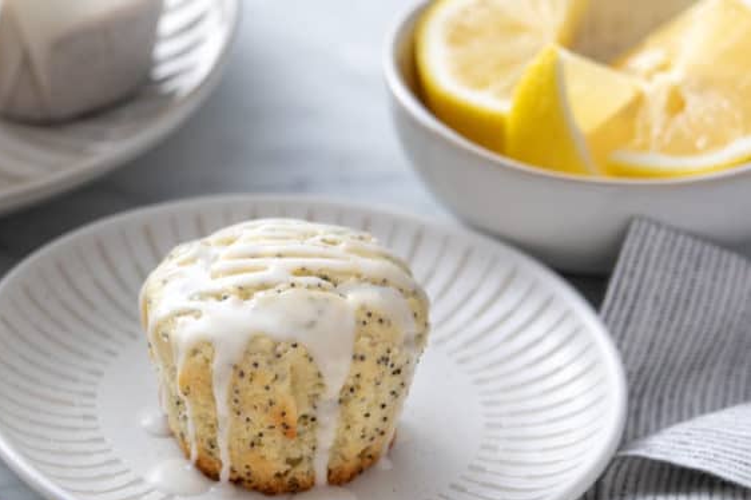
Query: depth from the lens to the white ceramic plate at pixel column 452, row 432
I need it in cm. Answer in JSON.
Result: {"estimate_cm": 49.5}
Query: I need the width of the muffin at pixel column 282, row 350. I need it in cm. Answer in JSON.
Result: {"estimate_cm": 6.4}
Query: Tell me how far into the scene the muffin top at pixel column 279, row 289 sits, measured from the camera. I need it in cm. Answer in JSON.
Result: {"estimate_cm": 46.4}
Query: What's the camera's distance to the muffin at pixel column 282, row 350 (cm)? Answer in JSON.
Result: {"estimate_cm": 45.5}
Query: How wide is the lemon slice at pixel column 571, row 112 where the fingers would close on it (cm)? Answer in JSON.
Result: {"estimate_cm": 3.6}
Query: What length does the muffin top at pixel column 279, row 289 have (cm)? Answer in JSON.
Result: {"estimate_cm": 6.6}
